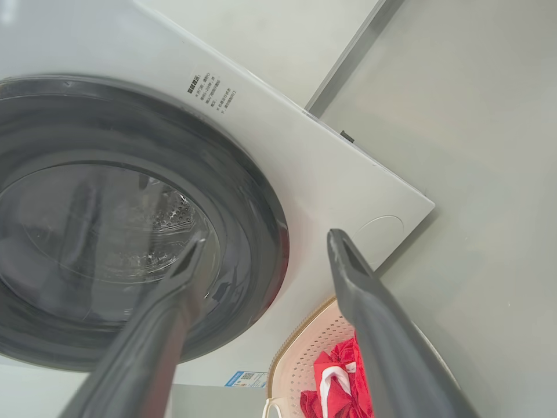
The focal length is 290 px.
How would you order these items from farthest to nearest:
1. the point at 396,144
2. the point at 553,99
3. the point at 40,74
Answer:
the point at 396,144 > the point at 553,99 > the point at 40,74

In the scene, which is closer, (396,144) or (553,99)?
(553,99)

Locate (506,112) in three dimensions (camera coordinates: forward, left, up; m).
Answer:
(0.520, -0.418, 0.176)

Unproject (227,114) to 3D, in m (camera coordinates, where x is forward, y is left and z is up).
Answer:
(0.354, 0.062, 0.113)

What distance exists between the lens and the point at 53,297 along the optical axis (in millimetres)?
434

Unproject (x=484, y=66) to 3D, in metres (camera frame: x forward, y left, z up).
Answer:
(0.598, -0.428, 0.297)

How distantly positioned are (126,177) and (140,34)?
167mm

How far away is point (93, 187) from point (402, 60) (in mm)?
844

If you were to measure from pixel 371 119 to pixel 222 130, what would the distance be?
0.62m

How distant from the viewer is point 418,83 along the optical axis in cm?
74.5

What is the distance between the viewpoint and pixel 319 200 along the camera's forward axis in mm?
449

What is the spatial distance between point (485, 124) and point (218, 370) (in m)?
0.75

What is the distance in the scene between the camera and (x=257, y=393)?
755 mm

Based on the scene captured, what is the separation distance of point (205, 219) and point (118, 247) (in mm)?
154

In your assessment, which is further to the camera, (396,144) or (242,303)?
(396,144)

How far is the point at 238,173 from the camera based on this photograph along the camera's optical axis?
0.36 m

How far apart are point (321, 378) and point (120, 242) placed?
1.324ft

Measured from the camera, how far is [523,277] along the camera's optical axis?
0.40 metres

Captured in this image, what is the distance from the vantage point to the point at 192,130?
328 millimetres

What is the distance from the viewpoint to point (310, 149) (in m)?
0.40

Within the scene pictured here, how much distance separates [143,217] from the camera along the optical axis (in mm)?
431

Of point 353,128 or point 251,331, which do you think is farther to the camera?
point 353,128

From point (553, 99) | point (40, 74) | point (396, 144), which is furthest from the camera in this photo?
point (396, 144)
